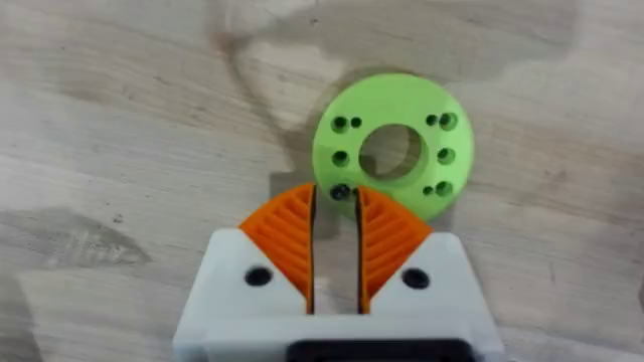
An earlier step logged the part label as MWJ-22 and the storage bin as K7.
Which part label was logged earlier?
MWJ-22
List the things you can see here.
A gripper with orange fingers, a green ring-shaped part, a wood-grain surface
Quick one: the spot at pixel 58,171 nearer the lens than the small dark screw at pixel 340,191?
nope
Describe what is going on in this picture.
A white gripper with two orange ribbed fingers reaches in from the bottom of the view. Its fingertips are at the edge of a light green round part with holes in it. The part is on a pale surface with a wood-grain look, and there are some soft shadows around it.
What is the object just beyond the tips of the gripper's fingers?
It is a round, flat ring-shaped part with a large hole in the middle and smaller holes around it.
